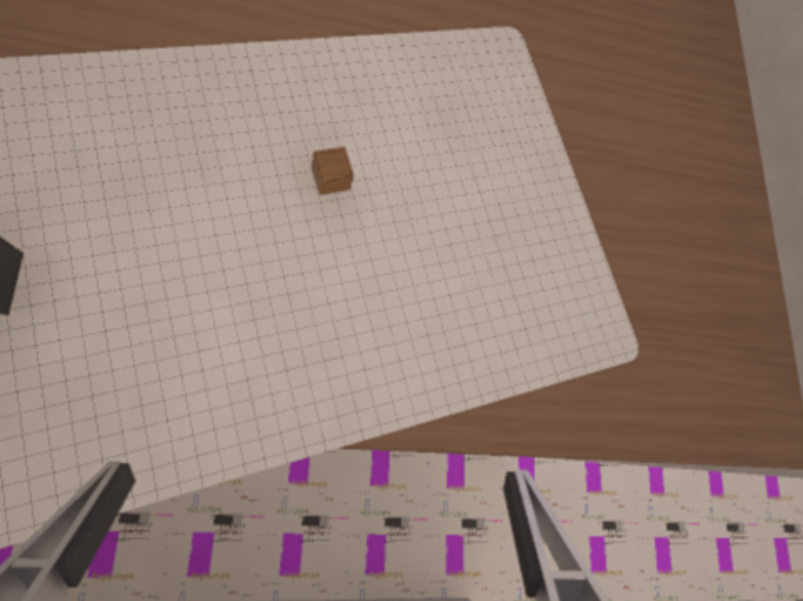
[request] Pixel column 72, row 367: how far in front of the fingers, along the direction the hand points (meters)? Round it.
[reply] Still 0.15 meters.
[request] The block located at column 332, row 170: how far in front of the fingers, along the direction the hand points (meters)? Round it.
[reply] Still 0.26 meters.
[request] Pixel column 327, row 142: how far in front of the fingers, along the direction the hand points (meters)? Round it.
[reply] Still 0.30 meters.
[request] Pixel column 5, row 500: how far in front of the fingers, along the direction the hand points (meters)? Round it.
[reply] Still 0.09 meters.
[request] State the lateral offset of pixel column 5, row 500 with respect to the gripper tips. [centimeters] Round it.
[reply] 20 centimeters to the left to line up with pixel column 5, row 500.
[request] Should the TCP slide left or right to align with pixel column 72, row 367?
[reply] Easy: left.
